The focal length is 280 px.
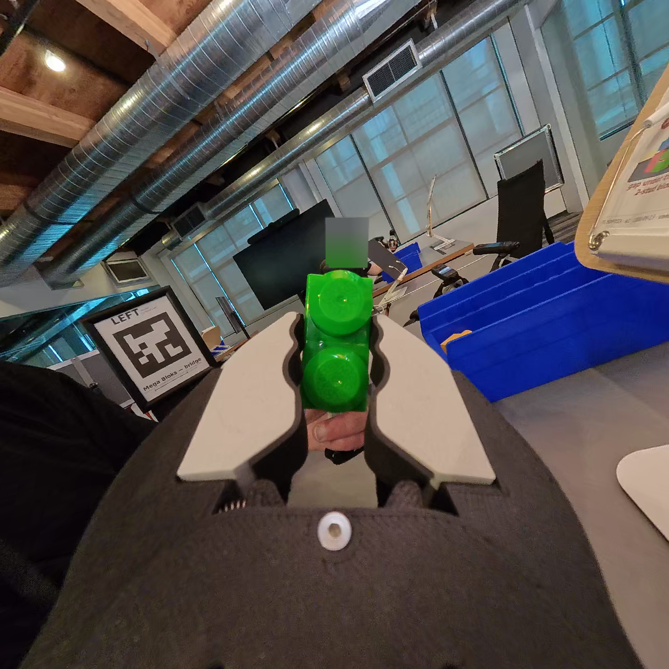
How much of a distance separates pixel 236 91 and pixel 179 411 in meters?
4.113

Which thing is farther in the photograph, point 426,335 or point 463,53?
point 463,53

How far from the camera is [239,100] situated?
2871mm

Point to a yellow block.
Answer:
(452, 338)

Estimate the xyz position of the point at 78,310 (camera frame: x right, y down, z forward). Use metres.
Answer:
(-4.425, -0.407, 4.860)

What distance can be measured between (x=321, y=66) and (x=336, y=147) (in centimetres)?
206.9

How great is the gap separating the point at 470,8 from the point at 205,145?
3.544 m

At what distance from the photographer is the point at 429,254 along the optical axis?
234.2cm

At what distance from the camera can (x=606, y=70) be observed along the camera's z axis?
3.691 metres

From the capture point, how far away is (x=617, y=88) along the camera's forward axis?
3.712 m

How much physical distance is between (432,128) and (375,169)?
1022 millimetres

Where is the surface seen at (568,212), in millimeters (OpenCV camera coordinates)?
(3687, -1919, 4423)

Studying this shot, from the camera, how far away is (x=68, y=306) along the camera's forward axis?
451.8cm

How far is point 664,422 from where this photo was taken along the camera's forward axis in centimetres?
23.1

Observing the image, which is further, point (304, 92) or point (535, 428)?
point (304, 92)

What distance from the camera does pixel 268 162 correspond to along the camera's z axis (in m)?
4.324

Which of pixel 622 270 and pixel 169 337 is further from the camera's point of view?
pixel 169 337

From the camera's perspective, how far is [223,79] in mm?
2425
